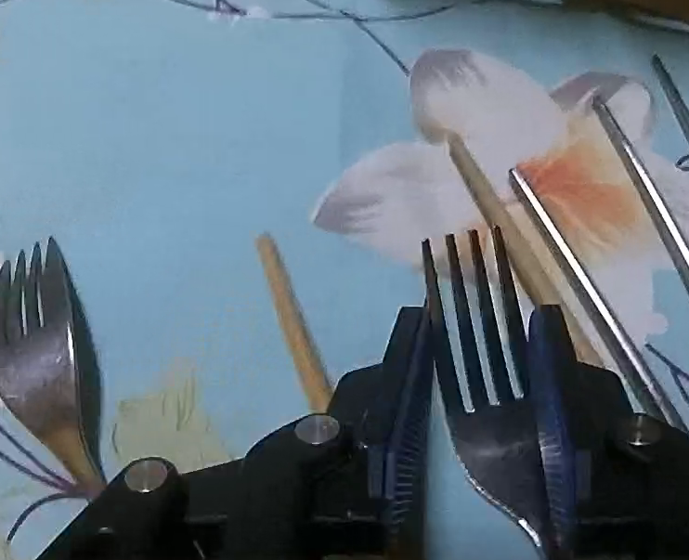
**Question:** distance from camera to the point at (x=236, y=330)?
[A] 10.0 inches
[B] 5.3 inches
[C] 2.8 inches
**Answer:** [B]

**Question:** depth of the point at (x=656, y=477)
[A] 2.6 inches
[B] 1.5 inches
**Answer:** [A]

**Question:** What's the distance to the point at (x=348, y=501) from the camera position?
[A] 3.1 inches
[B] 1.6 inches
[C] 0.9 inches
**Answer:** [A]

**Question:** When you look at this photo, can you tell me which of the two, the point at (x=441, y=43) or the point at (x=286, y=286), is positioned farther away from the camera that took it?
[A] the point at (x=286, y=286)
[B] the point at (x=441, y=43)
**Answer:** [B]

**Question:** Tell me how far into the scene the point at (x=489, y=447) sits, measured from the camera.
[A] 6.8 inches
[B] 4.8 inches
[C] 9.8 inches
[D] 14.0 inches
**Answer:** [B]

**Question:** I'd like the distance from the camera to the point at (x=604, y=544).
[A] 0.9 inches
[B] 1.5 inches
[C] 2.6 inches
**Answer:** [C]

